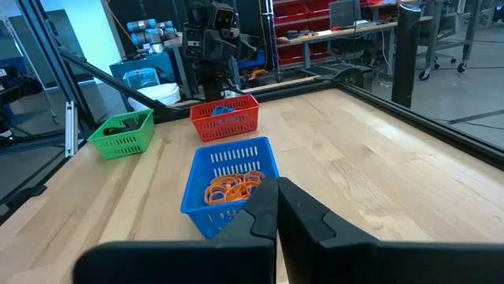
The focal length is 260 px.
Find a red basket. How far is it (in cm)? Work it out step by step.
Pixel: (226, 125)
Edges: (193, 124), (257, 110)
Size in pixels = sqrt((257 - 193)^2 + (124 - 110)^2) = 66 px
Physical size ≈ 13.8 cm
Depth = focal length * physical size / size in pixels = 260 * 13.8 / 66 = 54.4 cm
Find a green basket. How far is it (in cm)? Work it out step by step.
Pixel: (123, 144)
Edges: (89, 141), (153, 129)
Size in pixels = sqrt((153 - 89)^2 + (141 - 129)^2) = 65 px
Physical size ≈ 14.1 cm
Depth = focal length * physical size / size in pixels = 260 * 14.1 / 65 = 56.4 cm
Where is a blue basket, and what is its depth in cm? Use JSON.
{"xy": [239, 157], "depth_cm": 40.9}
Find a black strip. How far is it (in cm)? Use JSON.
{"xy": [473, 117], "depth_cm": 217.2}
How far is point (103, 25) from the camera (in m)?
3.936
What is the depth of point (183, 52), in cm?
52.7
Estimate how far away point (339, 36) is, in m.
3.036
